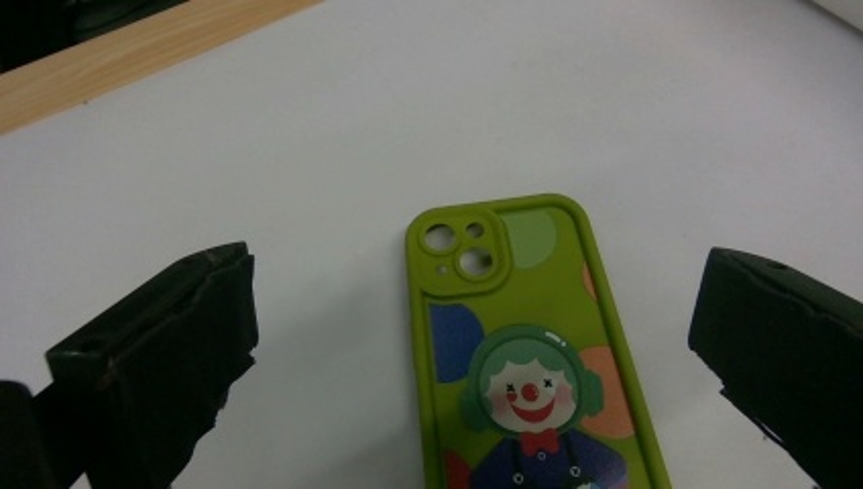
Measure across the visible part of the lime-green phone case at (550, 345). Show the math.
Real size: about 7.4 cm
Edges: (416, 358), (623, 339)
Size in the image = sqrt((623 - 416)^2 + (358 - 339)^2) = 208 px
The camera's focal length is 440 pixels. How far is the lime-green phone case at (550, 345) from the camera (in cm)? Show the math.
Depth = focal length * real size / size in the image = 440 * 7.4 / 208 = 15.7 cm
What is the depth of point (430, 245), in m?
0.181
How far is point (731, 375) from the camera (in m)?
0.071
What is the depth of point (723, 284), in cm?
7.2
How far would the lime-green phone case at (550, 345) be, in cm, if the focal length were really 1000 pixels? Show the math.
Depth = focal length * real size / size in the image = 1000 * 7.4 / 208 = 35.6 cm
